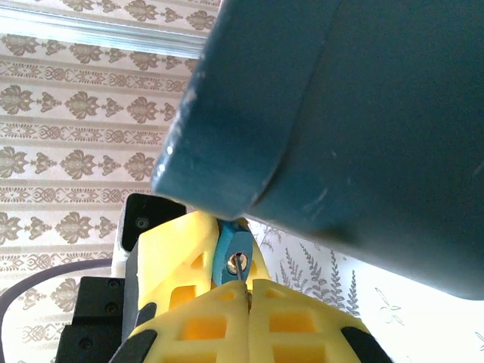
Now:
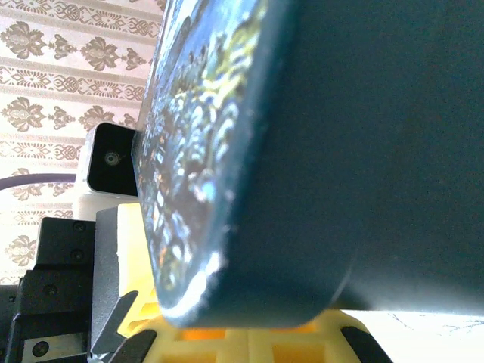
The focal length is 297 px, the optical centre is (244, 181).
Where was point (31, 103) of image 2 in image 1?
[80, 216]
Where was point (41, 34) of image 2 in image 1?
[93, 157]
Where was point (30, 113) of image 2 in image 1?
[79, 225]
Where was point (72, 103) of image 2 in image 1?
[115, 212]
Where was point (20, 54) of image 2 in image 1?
[74, 176]
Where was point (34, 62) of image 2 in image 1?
[85, 180]
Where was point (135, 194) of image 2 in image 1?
hidden
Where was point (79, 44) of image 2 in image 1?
[122, 160]
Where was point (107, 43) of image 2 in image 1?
[146, 156]
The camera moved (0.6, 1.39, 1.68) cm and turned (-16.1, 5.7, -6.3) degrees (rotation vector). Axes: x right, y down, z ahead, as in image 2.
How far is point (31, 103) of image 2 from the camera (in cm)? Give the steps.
Same point in image 1: (80, 216)
Lens distortion: small
With the camera's turn undone = (80, 216) rotated by (16.1, -5.7, 6.3) degrees = (38, 110)
Disparity in x = 38 - 31 = 7 px, too small to triangulate
Depth ≈ 58.5 cm
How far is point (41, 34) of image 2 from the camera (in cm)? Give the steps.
Same point in image 1: (93, 157)
Lens distortion: small
With the camera's turn undone = (93, 157) rotated by (16.1, -5.7, 6.3) degrees = (49, 43)
Disparity in y = 43 - 34 = 9 px, too small to triangulate
Depth ≈ 57.6 cm
